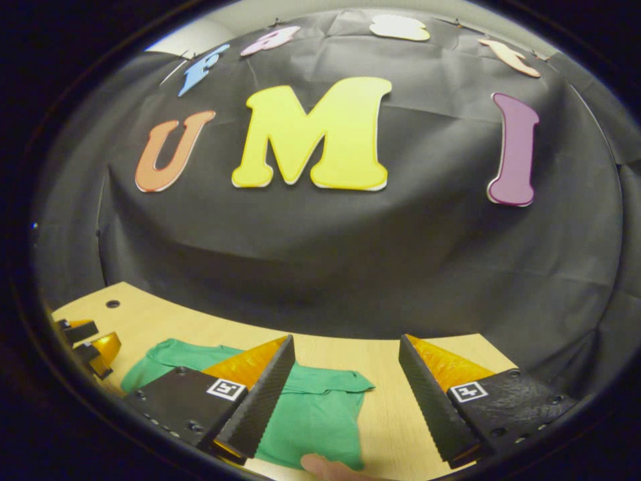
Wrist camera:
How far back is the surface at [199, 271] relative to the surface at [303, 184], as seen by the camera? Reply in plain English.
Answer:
Approximately 8.5 centimetres.
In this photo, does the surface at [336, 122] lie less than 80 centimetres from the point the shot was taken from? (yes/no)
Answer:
yes
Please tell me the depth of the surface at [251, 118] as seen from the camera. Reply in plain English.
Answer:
Estimated at 44.8 centimetres.
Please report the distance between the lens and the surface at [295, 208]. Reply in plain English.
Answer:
About 43.4 centimetres from the camera.
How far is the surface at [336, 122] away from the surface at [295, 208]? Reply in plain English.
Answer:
It comes to 23.0 centimetres.
